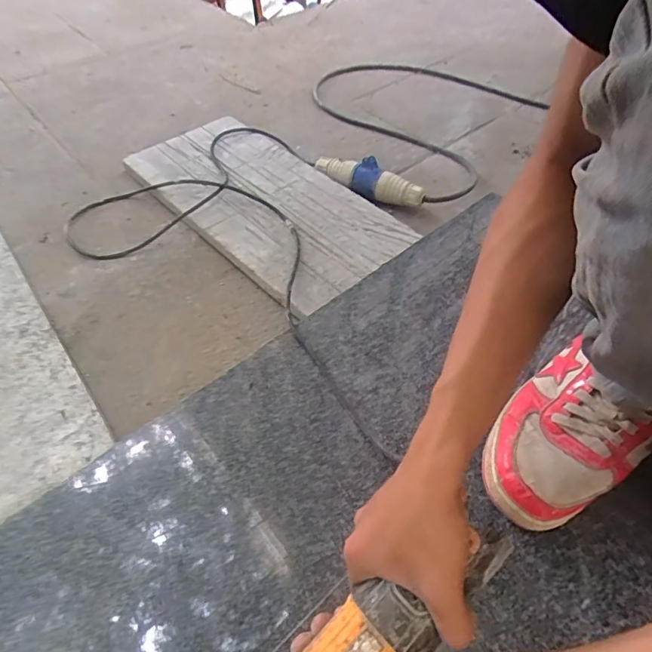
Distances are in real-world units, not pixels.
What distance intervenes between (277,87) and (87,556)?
38.51 inches

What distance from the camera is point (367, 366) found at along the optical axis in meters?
0.515

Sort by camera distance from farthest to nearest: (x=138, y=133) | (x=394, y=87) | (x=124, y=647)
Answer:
1. (x=394, y=87)
2. (x=138, y=133)
3. (x=124, y=647)

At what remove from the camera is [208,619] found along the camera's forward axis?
0.368 meters

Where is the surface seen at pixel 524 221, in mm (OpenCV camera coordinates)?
(133, -70, 309)

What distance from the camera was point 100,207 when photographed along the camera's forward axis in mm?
773

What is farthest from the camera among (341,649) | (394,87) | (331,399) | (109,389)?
(394,87)

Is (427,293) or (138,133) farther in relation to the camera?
(138,133)

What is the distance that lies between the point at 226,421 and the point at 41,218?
1.743ft

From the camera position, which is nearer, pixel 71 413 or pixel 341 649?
pixel 341 649

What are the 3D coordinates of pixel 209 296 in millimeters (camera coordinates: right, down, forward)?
(-165, -41, 650)

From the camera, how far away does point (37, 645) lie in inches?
14.06

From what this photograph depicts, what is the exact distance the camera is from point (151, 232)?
733 millimetres

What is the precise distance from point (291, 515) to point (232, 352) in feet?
0.783

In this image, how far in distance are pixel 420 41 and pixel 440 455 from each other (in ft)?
4.080

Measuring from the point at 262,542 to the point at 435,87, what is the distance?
1007 mm

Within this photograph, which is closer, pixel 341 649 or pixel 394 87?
pixel 341 649

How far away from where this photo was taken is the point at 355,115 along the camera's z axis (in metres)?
0.938

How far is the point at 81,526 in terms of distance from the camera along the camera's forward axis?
1.350ft

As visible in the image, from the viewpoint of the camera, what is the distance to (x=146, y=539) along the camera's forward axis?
1.325 ft

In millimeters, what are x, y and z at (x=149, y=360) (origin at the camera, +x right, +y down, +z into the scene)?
(-222, 43, 580)

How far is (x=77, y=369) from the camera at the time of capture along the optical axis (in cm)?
55.5

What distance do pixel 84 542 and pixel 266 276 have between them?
0.366 metres
